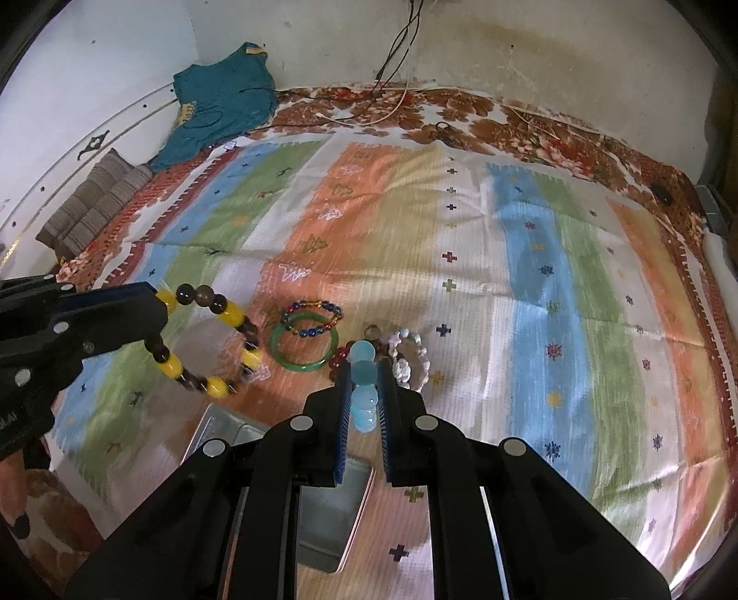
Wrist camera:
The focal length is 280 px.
Q1. what depth is the striped cloth located at column 461, row 230 at
(in centimeters)
A1. About 38.9 cm

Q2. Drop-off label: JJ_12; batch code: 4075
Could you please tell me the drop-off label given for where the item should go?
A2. The label is JJ_12.

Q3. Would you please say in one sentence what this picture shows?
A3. Black gripper arms reach over a bed covered with a colourful cloth, where several bracelets lie near a shallow grey tray, with one arm holding up a beaded bracelet.

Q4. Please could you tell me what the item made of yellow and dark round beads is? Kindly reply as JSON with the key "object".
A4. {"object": "beaded bracelet"}

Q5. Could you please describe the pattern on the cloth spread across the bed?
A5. It has wide stripes in colours such as blue, green, orange and white, with small printed motifs scattered over them.

